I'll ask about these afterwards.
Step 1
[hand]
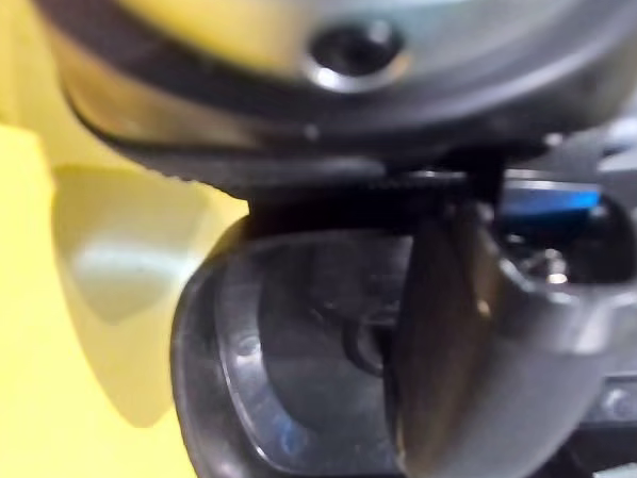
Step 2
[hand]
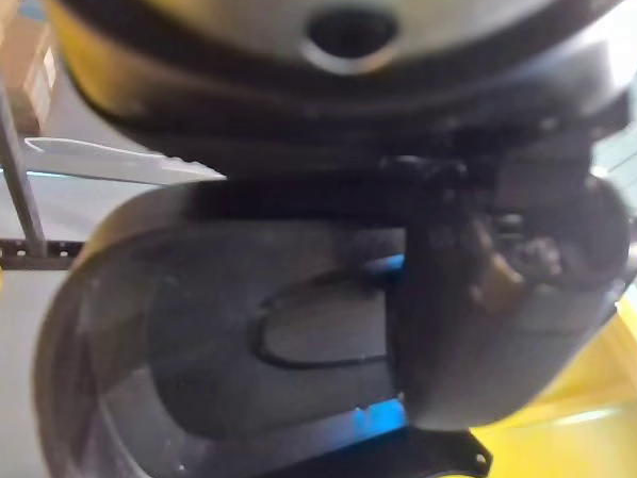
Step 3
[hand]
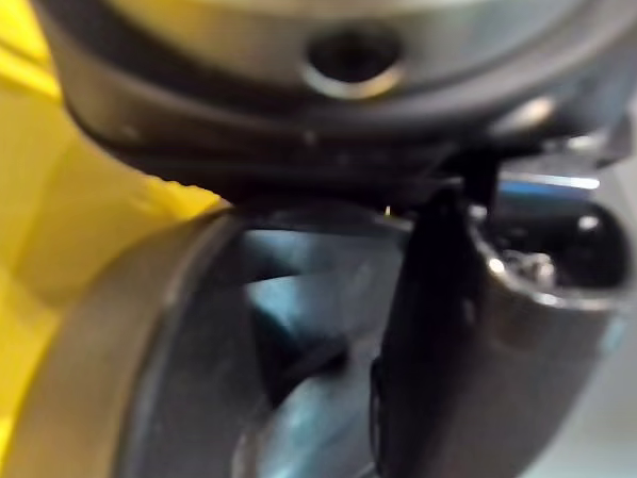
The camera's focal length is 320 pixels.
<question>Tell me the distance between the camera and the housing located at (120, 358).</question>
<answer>Approximately 5.3 cm.</answer>
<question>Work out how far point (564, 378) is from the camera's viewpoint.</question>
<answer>Approximately 4.6 cm.</answer>
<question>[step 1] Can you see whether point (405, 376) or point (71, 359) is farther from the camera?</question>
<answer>Point (71, 359).</answer>
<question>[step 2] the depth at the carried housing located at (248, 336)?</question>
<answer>Approximately 9.3 cm.</answer>
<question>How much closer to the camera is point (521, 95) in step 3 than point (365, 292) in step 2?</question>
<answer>4.3 cm.</answer>
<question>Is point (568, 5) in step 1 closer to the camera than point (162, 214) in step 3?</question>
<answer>Yep.</answer>
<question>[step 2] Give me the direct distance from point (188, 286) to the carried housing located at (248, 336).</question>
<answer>Approximately 2.4 cm.</answer>
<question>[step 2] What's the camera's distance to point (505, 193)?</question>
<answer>Approximately 5.2 cm.</answer>
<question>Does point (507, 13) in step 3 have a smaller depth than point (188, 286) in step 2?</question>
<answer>Yep.</answer>
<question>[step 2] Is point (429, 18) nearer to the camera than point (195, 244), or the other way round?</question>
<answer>Point (429, 18).</answer>
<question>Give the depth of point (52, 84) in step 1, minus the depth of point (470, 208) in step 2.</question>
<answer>4.6 cm.</answer>
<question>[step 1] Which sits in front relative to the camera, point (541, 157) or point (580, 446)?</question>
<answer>Point (541, 157).</answer>
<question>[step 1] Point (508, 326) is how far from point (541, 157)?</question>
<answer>Approximately 2.7 cm.</answer>
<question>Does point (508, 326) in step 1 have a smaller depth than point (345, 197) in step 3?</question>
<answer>Yep.</answer>
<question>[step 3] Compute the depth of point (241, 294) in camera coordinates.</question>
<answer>Approximately 6.8 cm.</answer>
